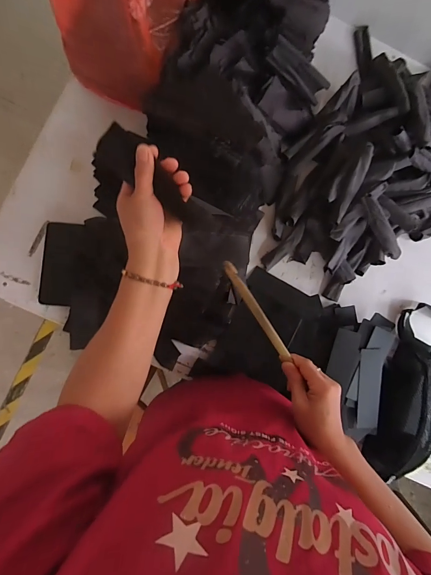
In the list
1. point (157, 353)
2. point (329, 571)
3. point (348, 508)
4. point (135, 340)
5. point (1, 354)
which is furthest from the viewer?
point (1, 354)

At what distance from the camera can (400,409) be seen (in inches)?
25.73

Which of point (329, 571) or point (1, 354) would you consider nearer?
point (329, 571)

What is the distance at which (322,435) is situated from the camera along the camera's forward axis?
407mm

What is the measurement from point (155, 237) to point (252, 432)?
25.7 cm

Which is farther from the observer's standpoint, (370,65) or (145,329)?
(370,65)

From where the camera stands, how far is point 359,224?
63.4 centimetres

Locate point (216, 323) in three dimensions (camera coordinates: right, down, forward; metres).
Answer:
(0.004, 0.073, 0.644)

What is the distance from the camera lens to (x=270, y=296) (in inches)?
25.60

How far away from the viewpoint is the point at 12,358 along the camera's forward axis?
160.0 cm

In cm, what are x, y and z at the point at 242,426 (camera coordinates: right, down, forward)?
(3.4, 16.9, 38.6)

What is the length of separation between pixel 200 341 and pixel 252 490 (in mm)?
403

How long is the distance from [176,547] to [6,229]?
25.78 inches

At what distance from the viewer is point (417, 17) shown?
26.32 inches

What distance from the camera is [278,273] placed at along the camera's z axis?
2.240 ft

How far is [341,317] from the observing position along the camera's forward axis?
25.73 inches

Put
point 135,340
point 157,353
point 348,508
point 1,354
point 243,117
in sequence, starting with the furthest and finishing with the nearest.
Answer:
point 1,354 → point 157,353 → point 243,117 → point 135,340 → point 348,508

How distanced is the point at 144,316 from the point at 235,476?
18.7 centimetres

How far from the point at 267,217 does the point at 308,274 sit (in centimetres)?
15.4

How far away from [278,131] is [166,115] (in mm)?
243

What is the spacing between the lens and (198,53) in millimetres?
558

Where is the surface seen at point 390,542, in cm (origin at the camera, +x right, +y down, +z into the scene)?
(15.3, 22.1, 27.0)

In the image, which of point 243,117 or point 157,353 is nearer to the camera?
point 243,117
